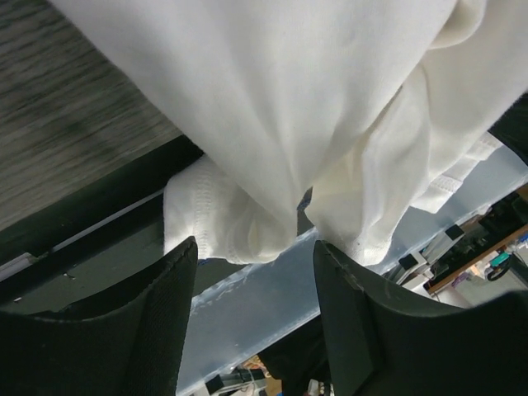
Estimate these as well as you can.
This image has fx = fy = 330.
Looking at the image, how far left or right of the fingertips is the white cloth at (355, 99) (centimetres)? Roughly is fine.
Right 4 centimetres

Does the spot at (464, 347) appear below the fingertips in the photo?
Yes

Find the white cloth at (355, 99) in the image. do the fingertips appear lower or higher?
Lower

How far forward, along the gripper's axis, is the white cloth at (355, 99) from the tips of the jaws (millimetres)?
18 millimetres

